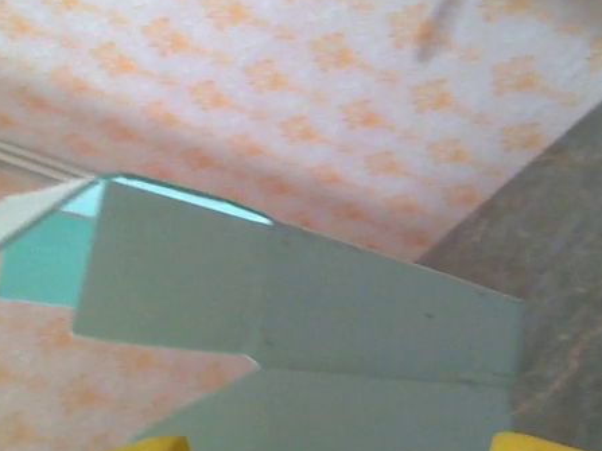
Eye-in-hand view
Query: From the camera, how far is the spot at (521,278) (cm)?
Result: 58.5
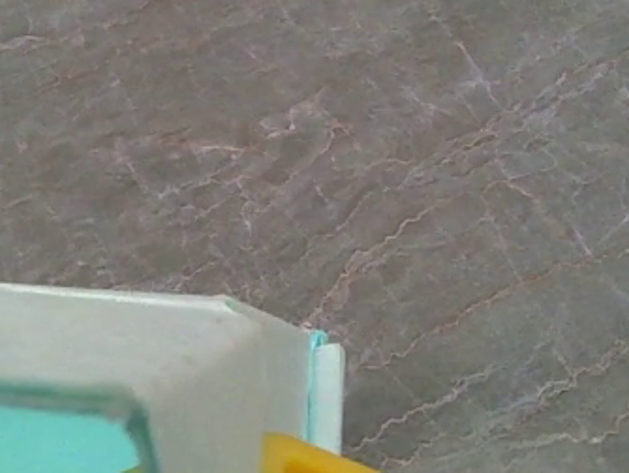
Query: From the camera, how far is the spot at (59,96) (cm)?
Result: 27.5
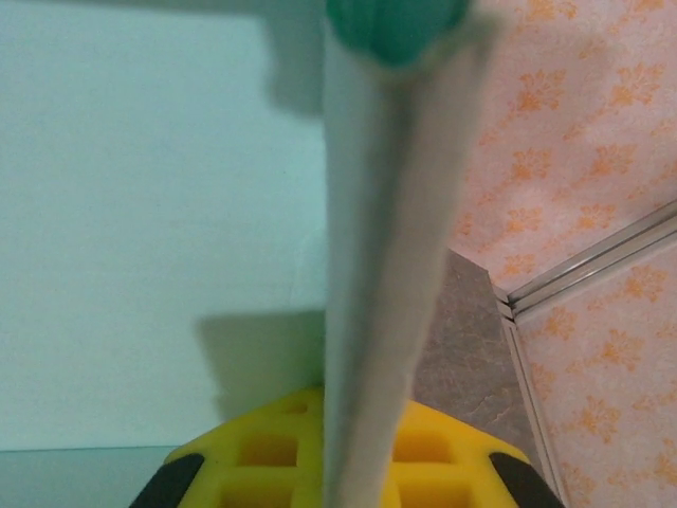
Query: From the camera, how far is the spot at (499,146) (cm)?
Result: 47.7
